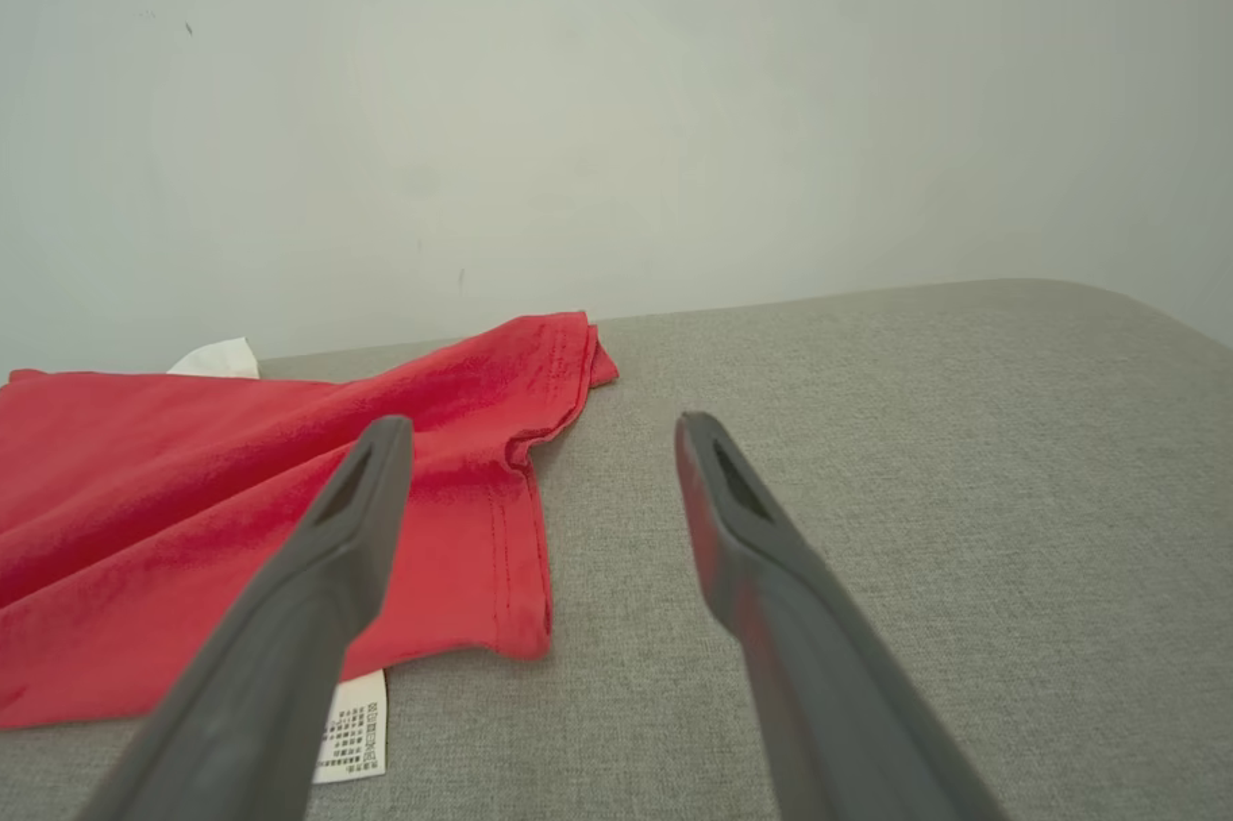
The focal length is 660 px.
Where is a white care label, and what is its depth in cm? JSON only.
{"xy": [353, 746], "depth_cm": 20.4}
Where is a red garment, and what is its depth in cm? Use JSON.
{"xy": [10, 606], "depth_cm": 24.8}
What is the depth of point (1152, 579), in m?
0.22
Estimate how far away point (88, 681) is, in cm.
23.3
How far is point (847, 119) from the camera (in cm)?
56.0
